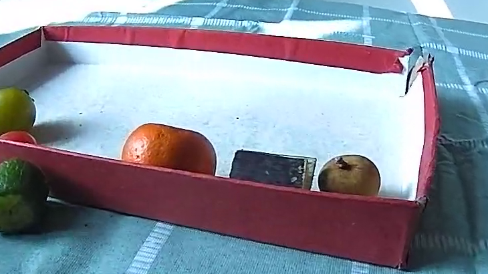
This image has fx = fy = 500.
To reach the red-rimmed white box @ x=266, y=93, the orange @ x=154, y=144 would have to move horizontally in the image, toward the right.
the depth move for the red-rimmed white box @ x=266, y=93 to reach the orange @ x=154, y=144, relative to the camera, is closer
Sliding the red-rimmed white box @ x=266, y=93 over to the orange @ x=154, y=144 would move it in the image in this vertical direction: down.
